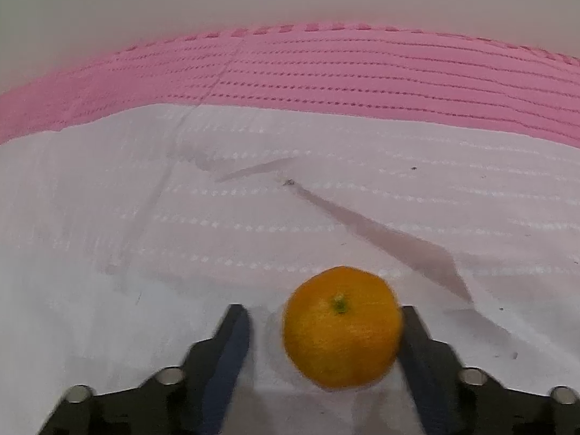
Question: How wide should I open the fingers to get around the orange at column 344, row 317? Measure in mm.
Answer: 38

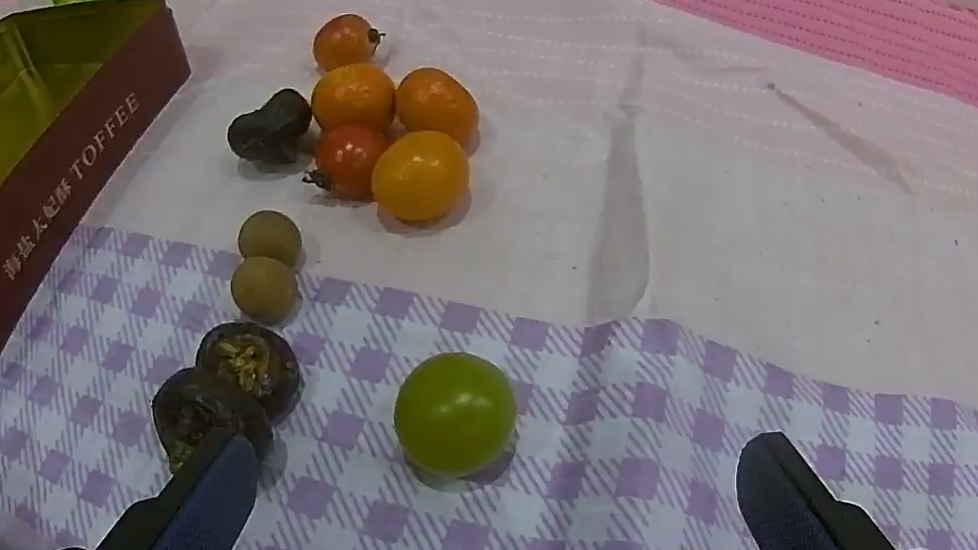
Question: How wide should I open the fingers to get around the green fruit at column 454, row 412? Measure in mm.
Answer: 36

